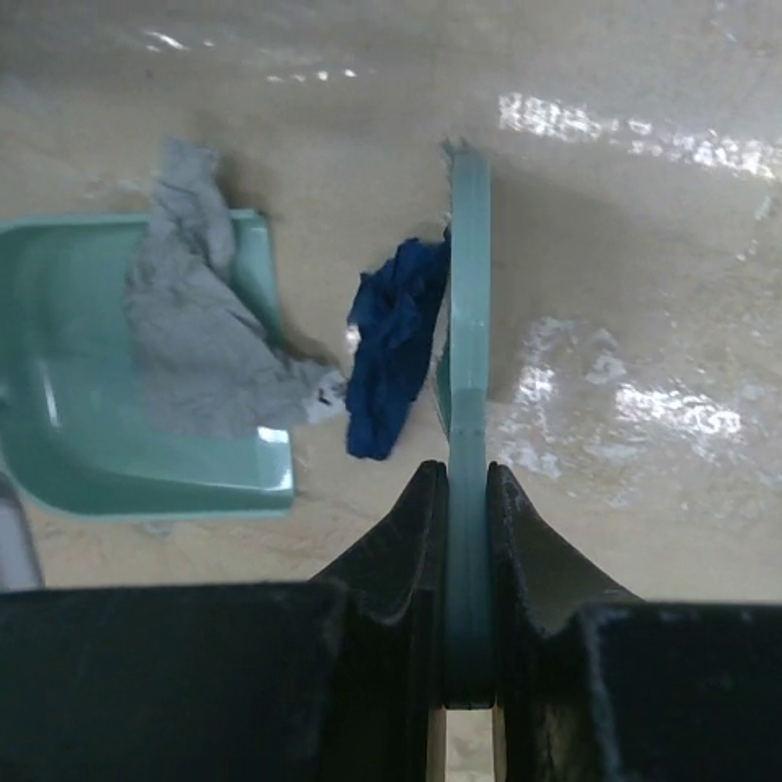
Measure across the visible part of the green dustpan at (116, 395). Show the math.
Actual size ~ 14.4 cm
Edges: (111, 216), (120, 517)
Size in pixels = sqrt((120 - 111)**2 + (517 - 216)**2) = 301 px
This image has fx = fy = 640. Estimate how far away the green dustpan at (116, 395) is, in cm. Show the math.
Distance = focal length * actual size / size in pixels = 640 * 14.4 / 301 = 30.6 cm
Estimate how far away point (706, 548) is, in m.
0.296
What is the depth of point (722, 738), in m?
0.030
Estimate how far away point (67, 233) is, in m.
0.283
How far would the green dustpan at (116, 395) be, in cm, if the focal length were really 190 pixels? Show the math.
Distance = focal length * actual size / size in pixels = 190 * 14.4 / 301 = 9.1 cm
